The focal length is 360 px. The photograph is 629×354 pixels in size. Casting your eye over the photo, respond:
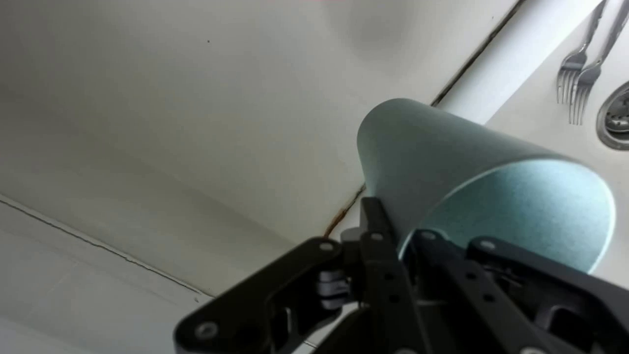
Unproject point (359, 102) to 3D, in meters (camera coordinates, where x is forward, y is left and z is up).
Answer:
(0.310, -0.037, 0.066)

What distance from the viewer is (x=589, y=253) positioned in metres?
0.149

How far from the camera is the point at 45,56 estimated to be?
12.05 inches

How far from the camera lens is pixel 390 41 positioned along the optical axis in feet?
0.936

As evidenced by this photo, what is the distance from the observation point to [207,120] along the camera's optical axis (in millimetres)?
326

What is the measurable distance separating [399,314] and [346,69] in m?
0.248

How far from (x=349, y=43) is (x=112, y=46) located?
7.71 inches

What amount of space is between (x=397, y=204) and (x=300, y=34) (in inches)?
7.70

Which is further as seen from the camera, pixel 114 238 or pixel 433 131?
pixel 114 238

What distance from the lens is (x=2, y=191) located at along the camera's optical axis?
269 mm

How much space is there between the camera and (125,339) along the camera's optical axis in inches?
9.74

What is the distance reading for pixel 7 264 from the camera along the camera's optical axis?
243 millimetres

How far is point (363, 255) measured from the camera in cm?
11.4

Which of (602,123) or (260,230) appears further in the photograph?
(602,123)

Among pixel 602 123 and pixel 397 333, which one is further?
pixel 602 123

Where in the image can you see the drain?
(618, 118)

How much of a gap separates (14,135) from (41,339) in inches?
6.95

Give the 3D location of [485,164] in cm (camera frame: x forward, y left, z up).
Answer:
(12.4, -5.8, 0.5)
